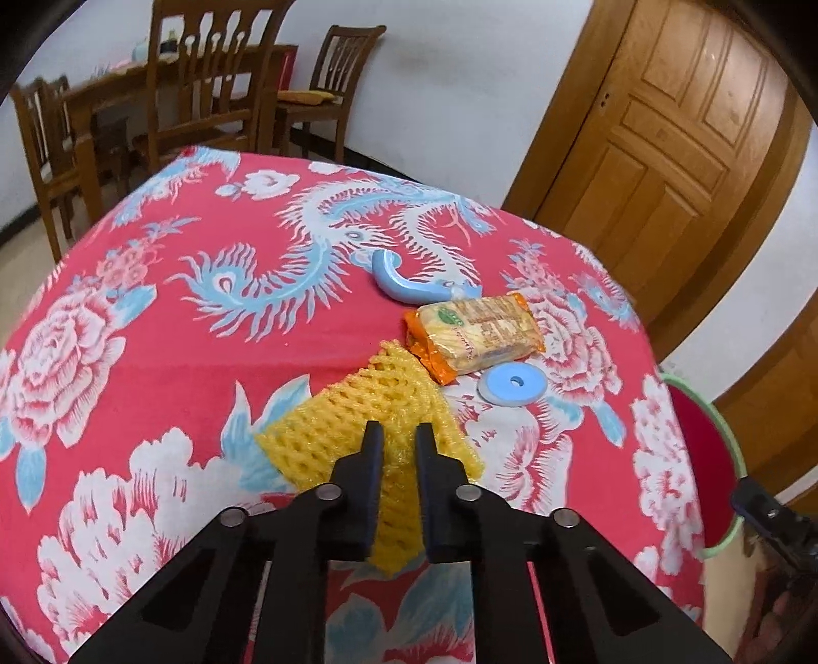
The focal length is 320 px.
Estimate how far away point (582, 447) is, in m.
0.17
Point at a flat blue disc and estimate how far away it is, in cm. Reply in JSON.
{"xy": [514, 384], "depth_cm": 18.2}
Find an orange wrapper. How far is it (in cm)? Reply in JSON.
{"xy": [473, 332], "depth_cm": 16.9}
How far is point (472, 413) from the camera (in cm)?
16.2
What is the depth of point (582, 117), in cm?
92.4
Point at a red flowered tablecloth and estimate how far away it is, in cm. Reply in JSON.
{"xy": [169, 358], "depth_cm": 13.2}
